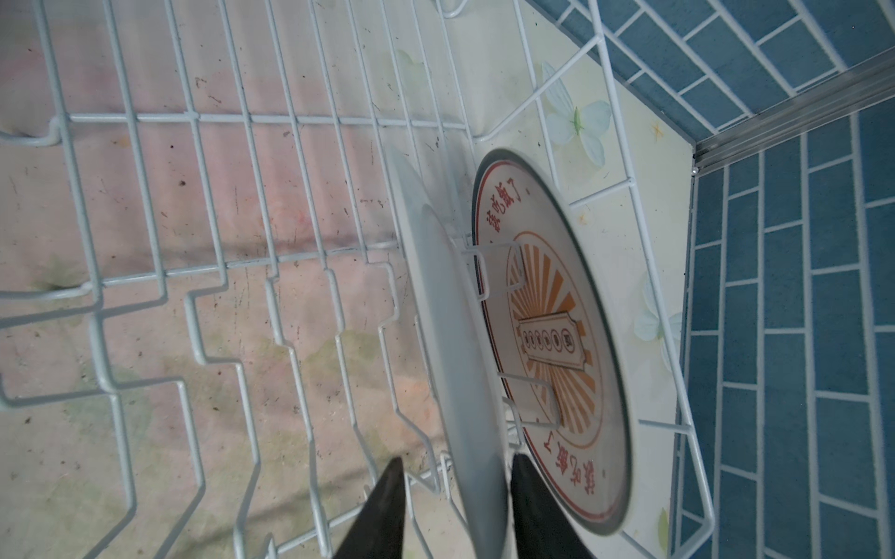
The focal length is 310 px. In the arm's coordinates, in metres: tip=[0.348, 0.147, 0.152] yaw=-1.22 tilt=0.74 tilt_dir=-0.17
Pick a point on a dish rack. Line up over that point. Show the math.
Dish rack: at (222, 269)
Going straight down, the gripper lands at: (451, 473)
Offset right in the image: about -0.092 m
Offset up in the image: about 0.078 m
Image right, in the arm's axes = (cos(yaw), sin(yaw)) = (cos(-1.22), sin(-1.22)) = (0.344, -0.939)
Image up, in the arm's axes = (-sin(yaw), cos(yaw)) = (0.939, 0.344)
Move = offset right * image right + offset up * image up = -0.092 * (0.344, -0.939) + 0.078 * (0.939, 0.344) = (0.042, 0.113) m
Target = tip + move = (0.348, 0.147) + (0.042, 0.113) = (0.390, 0.260) m
Length of the move = sqrt(0.042^2 + 0.113^2) = 0.121 m
Lined up before the move (within 0.02 m)? 0.121 >= 0.02, so no
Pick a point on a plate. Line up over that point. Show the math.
Plate: at (548, 327)
Going straight down, the gripper lands at: (451, 473)
Offset right in the image: about 0.068 m
Offset up in the image: about 0.043 m
Image right, in the arm's axes = (cos(yaw), sin(yaw)) = (cos(-1.22), sin(-1.22)) = (0.344, -0.939)
Image up, in the arm's axes = (-sin(yaw), cos(yaw)) = (0.939, 0.344)
Move = offset right * image right + offset up * image up = 0.068 * (0.344, -0.939) + 0.043 * (0.939, 0.344) = (0.064, -0.049) m
Target = tip + move = (0.348, 0.147) + (0.064, -0.049) = (0.412, 0.098) m
Length of the move = sqrt(0.064^2 + (-0.049)^2) = 0.081 m
Lined up before the move (within 0.02 m)? 0.081 >= 0.02, so no
